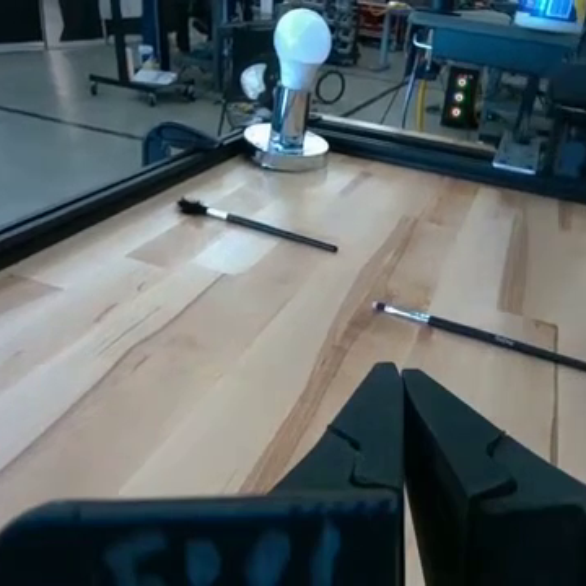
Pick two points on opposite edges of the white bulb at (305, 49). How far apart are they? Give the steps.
True size ≈ 5.5 cm
Opposite edges: (275, 49), (329, 49)
Size in the image = 329 - 275 = 54 px
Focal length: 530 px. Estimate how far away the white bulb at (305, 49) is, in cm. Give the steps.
Distance from the camera = focal length * true size / size in the image = 530 * 5.5 / 54 = 54.0 cm
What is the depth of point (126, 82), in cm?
378.9
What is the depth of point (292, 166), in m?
0.57
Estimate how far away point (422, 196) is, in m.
0.55
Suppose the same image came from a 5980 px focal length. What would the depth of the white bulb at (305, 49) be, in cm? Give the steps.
Distance from the camera = focal length * true size / size in the image = 5980 * 5.5 / 54 = 609.1 cm
